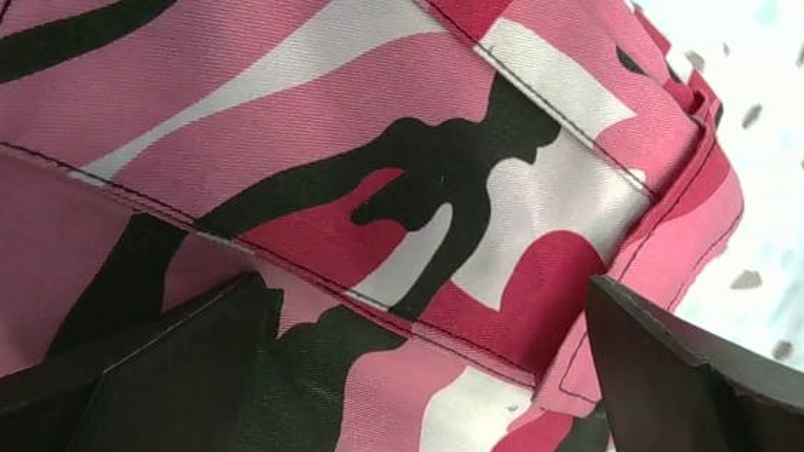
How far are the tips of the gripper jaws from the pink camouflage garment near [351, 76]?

The gap is 5.8 centimeters.

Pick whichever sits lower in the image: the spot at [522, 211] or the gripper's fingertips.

In the image, the gripper's fingertips appear lower than the spot at [522, 211].

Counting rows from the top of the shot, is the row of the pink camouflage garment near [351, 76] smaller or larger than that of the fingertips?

The row number is smaller for the pink camouflage garment near [351, 76].

